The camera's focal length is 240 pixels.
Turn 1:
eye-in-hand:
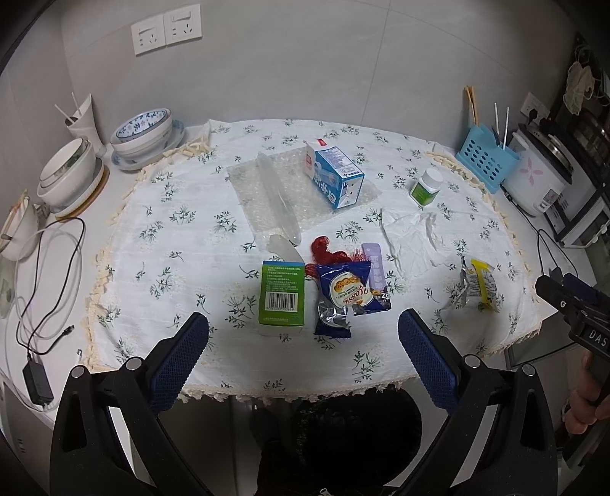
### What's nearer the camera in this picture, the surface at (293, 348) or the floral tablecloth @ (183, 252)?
Weighing the surface at (293, 348) against the floral tablecloth @ (183, 252) for camera distance, the nearer is the surface at (293, 348).

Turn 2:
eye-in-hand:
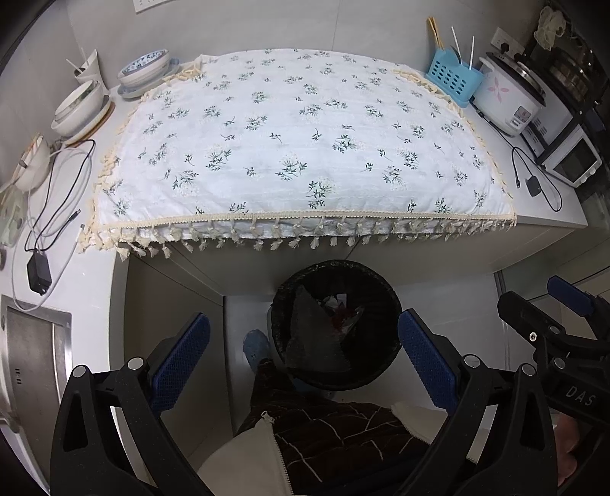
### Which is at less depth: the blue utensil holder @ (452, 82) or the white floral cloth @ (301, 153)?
Between the blue utensil holder @ (452, 82) and the white floral cloth @ (301, 153), the one more in the foreground is the white floral cloth.

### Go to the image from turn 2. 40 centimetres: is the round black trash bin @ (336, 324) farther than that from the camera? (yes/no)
Yes.

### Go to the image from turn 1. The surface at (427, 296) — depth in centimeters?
The camera is separated from the surface at (427, 296) by 30.5 centimetres.

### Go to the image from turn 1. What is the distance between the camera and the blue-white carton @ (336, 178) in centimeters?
From where the picture was taken, the blue-white carton @ (336, 178) is about 32.4 centimetres away.

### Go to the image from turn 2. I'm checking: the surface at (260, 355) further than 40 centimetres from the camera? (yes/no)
Yes.

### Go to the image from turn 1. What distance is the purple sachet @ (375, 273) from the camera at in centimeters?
The purple sachet @ (375, 273) appears at a camera distance of 31.2 centimetres.

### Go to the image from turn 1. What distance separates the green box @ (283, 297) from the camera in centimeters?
In camera coordinates, the green box @ (283, 297) has a depth of 24.0 centimetres.

